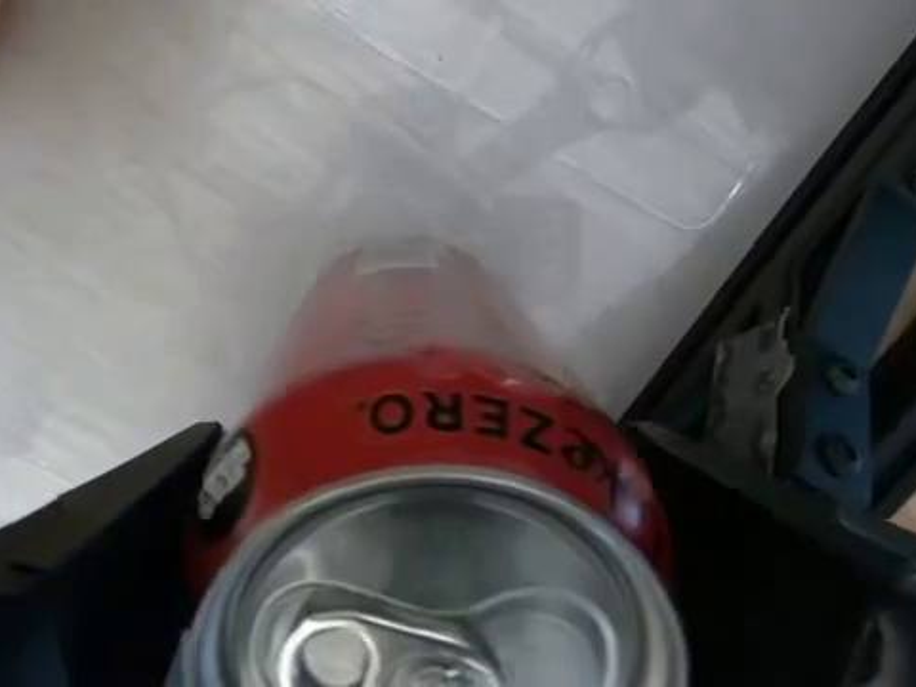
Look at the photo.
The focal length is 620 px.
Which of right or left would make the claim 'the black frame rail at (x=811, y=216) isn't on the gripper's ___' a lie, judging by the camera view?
right
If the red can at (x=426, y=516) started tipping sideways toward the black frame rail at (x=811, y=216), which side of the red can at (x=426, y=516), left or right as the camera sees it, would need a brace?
right
